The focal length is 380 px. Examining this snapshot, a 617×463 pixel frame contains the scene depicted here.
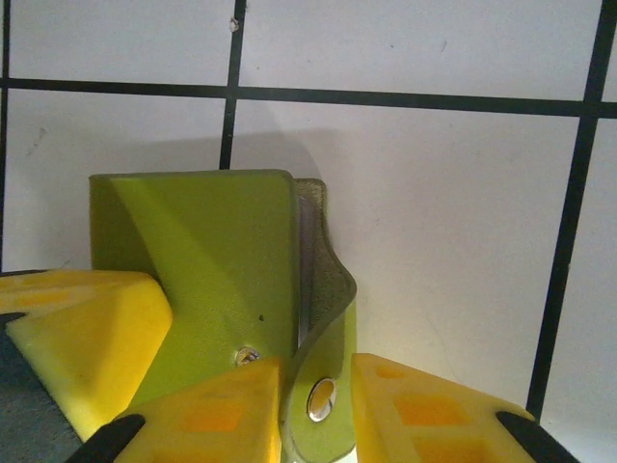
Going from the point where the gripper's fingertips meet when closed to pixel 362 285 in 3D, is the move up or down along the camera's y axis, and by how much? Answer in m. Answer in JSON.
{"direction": "up", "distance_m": 0.020}

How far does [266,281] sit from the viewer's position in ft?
0.321

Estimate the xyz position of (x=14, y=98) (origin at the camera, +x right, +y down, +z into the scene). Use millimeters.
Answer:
(-115, -53, 147)

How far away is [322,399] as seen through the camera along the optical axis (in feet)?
0.288

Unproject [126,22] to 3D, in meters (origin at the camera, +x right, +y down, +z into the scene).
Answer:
(-0.063, -0.074, 0.130)

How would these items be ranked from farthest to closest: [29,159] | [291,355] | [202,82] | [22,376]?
[29,159] > [202,82] > [291,355] > [22,376]

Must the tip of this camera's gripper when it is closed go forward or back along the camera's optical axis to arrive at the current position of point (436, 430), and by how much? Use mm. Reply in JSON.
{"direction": "back", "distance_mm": 34}

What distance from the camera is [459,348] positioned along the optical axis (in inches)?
4.19

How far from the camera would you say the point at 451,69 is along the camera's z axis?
102 mm

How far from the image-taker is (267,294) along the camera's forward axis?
0.322 ft

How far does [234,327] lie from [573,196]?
0.309ft

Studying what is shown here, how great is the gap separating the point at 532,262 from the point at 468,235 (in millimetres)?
18

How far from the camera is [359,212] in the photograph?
11.2 cm

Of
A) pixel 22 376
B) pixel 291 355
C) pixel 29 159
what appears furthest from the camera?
pixel 29 159

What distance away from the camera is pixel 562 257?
0.098 metres

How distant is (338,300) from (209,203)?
0.143 ft

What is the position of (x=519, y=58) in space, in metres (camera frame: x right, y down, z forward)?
(0.055, -0.046, 0.098)

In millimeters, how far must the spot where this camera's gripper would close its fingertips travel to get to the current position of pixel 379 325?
28

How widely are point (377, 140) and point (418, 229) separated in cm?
2.8

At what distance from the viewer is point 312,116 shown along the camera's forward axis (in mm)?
114

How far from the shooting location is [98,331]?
0.088 metres

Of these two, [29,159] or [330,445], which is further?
[29,159]

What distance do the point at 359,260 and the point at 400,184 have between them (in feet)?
0.082

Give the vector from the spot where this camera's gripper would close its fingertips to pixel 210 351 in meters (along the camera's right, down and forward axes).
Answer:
(-0.029, -0.002, 0.013)

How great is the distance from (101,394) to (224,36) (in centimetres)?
10.7

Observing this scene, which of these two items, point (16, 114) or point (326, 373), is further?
point (16, 114)
